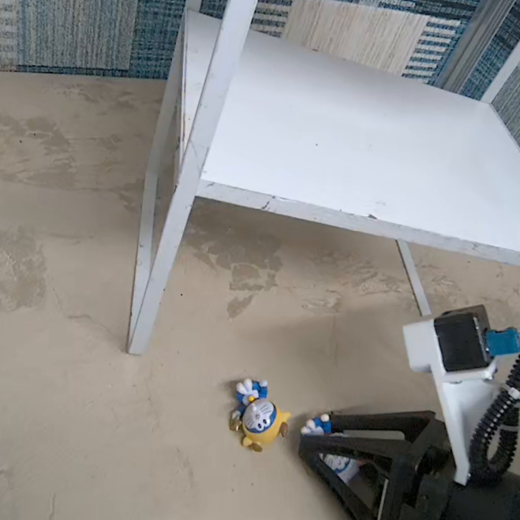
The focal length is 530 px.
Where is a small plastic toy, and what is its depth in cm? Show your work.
Pixel: (257, 420)
Opposite edges: (235, 386), (273, 440)
Apparent span = √((273 − 235)² + (440 − 386)²) = 66 px
Real span ≈ 4.5 cm
Distance = focal length × real span / apparent span = 530 × 4.5 / 66 = 36.1 cm
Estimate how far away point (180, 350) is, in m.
0.414
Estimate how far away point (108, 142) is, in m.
0.549
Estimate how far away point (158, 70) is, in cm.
68.7
